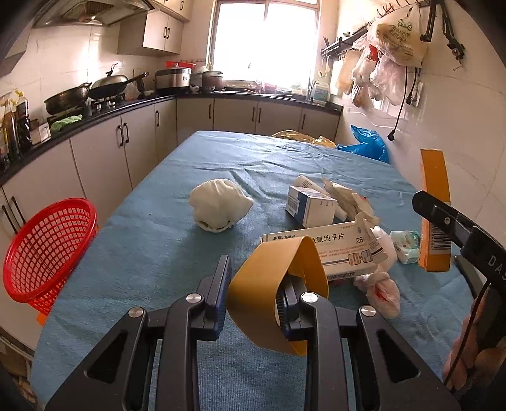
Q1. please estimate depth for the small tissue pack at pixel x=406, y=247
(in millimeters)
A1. 209 mm.

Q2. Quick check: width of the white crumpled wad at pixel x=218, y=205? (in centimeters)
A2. 6.0 cm.

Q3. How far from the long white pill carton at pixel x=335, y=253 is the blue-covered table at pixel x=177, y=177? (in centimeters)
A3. 27.1 cm.

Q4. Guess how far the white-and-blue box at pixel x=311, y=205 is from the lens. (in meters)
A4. 0.200 m.

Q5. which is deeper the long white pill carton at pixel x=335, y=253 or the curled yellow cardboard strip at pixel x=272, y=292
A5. The long white pill carton.

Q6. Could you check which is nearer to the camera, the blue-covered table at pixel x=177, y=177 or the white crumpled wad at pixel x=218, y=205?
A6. The white crumpled wad.

